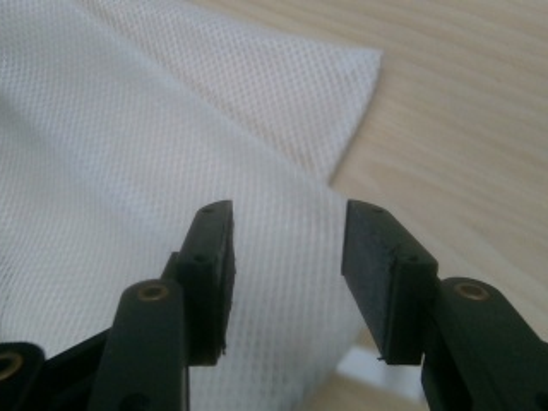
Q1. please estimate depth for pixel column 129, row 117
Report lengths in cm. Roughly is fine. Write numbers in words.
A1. Twenty-one centimetres

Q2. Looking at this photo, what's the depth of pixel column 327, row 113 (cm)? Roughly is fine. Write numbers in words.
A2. Eighteen centimetres

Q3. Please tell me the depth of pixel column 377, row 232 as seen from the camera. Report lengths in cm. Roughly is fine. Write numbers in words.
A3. Nine centimetres

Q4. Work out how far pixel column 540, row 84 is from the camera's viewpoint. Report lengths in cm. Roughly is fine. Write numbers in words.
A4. Seventeen centimetres

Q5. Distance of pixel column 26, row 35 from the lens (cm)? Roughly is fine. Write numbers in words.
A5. Twenty-three centimetres

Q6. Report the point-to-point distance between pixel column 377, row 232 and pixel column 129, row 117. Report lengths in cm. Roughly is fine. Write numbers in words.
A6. Seventeen centimetres

